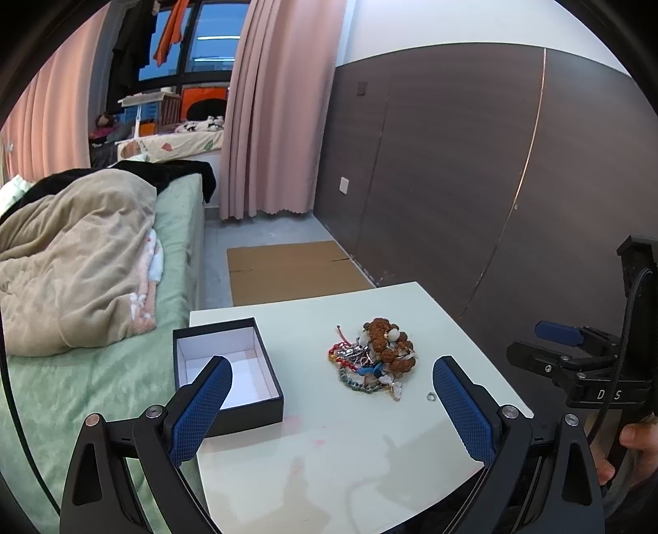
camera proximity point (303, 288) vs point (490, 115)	point (490, 115)
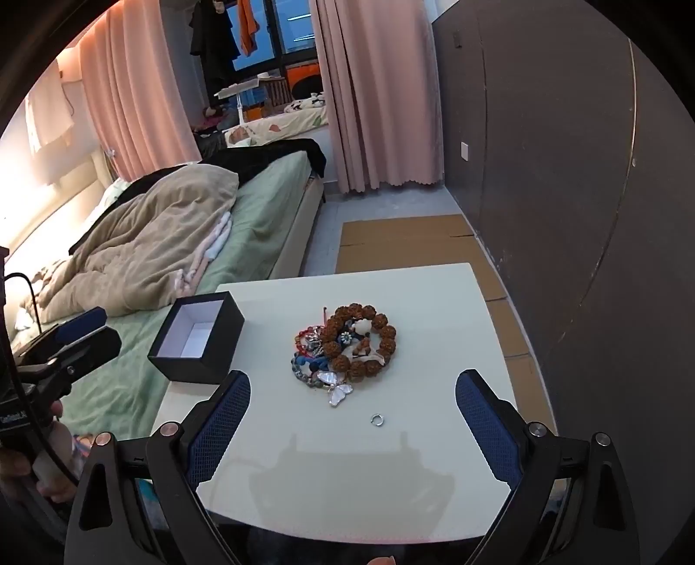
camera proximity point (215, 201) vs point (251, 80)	point (215, 201)
